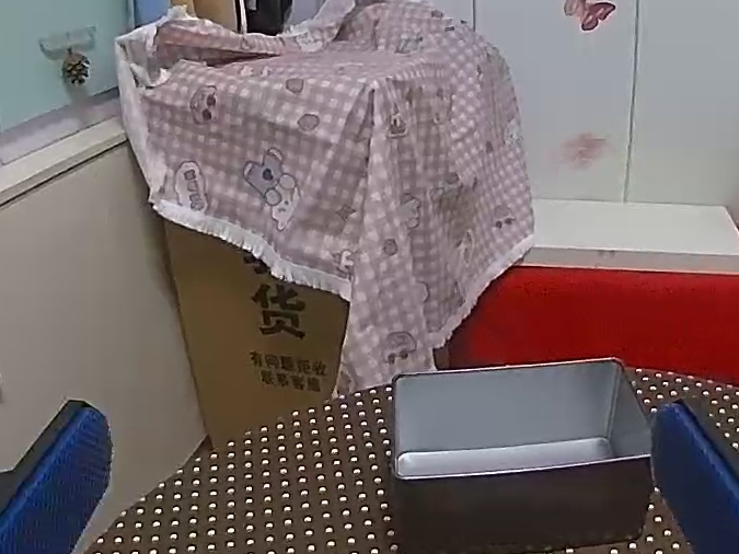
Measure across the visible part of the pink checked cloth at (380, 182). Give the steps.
Physical span ≈ 74.2 cm
Endpoints: (215, 24), (487, 285)
Span in the image = √((487 − 215)² + (285 − 24)²) = 377 px
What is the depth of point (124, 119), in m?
1.088
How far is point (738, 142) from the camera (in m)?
1.532
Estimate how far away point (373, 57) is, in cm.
122.7
